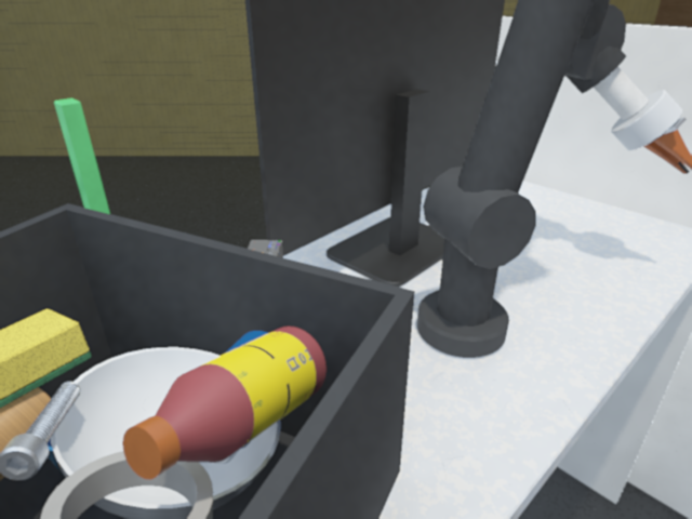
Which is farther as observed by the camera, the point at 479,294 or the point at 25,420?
the point at 479,294

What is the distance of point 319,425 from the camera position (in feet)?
0.908

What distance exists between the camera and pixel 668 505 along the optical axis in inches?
52.53

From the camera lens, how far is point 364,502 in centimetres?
39.5

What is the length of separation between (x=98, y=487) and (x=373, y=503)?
0.718 ft

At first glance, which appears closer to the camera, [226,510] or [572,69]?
[226,510]

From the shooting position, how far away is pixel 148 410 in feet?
1.541

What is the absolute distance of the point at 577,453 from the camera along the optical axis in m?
1.377

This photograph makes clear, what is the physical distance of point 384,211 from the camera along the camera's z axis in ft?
3.453

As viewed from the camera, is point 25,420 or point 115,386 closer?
point 25,420

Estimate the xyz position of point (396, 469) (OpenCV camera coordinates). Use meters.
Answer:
(0.049, 0.205, 0.483)

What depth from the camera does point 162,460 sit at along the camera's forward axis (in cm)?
25.8

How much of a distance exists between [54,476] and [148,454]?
1.053 ft

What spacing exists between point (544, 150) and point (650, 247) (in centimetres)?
33.8

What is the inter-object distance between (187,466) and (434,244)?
65.0 centimetres

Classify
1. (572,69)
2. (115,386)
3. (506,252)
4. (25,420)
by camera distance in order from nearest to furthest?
(25,420) < (115,386) < (506,252) < (572,69)

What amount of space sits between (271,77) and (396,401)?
1.260 ft

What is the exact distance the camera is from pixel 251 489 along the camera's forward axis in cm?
48.3

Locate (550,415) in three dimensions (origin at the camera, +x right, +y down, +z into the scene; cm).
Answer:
(23.4, 17.9, 56.6)

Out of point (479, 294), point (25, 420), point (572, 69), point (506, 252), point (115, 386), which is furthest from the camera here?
point (572, 69)

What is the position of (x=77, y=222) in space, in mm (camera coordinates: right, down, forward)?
(-289, -40, 532)

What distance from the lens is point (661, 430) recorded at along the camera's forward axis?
4.181 feet

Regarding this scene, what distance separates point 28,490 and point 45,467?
0.026m
